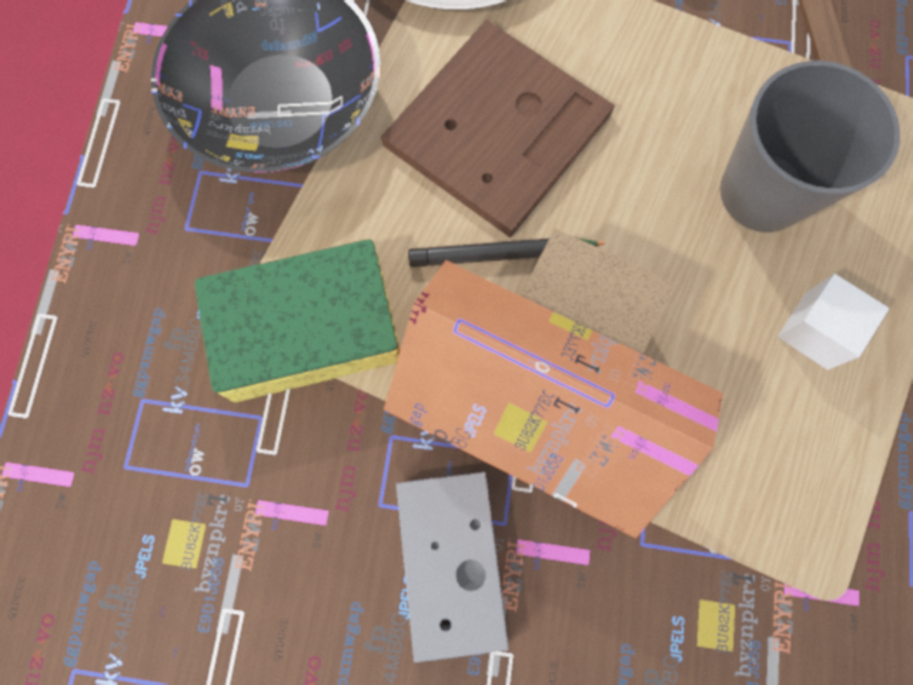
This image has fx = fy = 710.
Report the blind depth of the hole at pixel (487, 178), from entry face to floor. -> About 0.2 inches
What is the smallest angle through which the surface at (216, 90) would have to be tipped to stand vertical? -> About 51°
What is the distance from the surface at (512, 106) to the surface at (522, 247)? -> About 4.0 inches
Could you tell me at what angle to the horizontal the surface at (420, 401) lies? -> About 57°
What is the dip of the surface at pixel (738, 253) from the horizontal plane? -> About 0°
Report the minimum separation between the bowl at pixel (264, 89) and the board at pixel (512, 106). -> About 0.8 inches
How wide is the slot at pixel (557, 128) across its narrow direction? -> About 0.6 inches
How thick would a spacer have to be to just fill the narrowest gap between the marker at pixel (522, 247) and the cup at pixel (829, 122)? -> About 3.3 inches
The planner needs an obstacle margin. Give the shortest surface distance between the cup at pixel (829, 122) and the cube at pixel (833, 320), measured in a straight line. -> About 1.5 inches
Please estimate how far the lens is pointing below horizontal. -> About 76°
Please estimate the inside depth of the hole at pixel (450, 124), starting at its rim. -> About 0.3 inches
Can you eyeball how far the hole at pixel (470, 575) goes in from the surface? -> About 0.4 inches
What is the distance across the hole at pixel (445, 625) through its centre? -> About 0.3 inches
